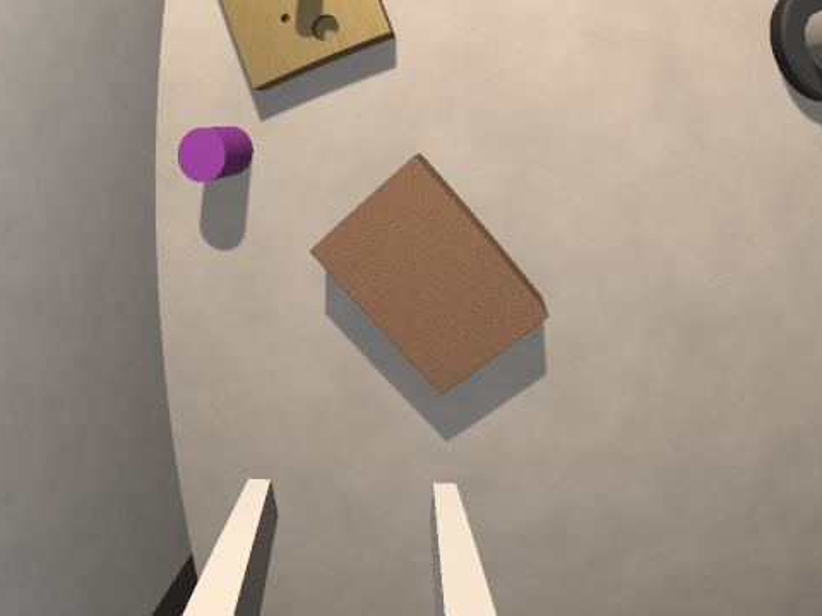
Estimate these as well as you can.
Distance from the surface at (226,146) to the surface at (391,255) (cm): 13.3
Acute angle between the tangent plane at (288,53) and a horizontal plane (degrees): 0
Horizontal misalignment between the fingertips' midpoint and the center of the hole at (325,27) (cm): 17.9
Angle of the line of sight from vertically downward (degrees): 21
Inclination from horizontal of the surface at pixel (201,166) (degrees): 0
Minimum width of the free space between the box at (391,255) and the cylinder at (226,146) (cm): 8.1
